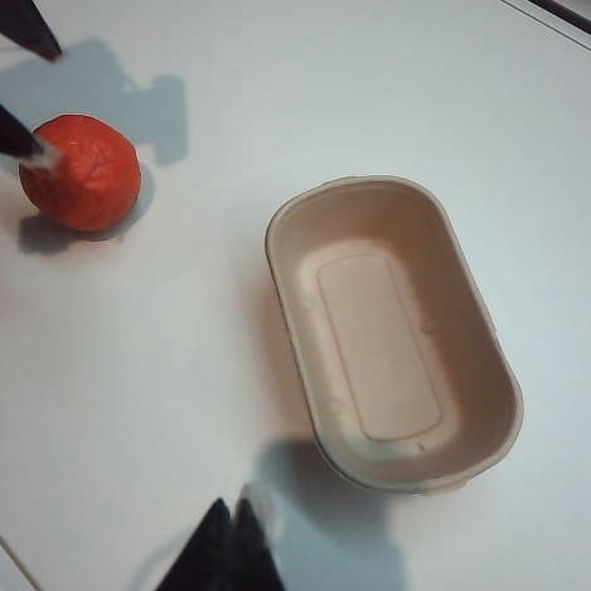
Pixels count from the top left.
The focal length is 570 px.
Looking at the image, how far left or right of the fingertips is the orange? 12.4 centimetres left
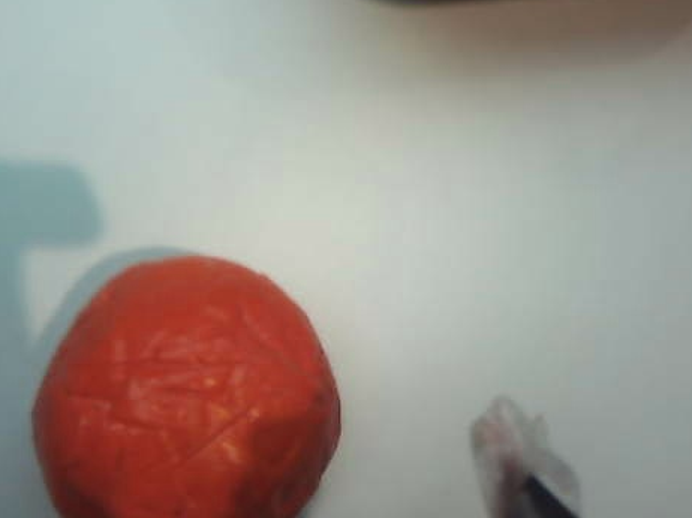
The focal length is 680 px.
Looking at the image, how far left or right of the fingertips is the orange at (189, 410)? 1.2 centimetres left
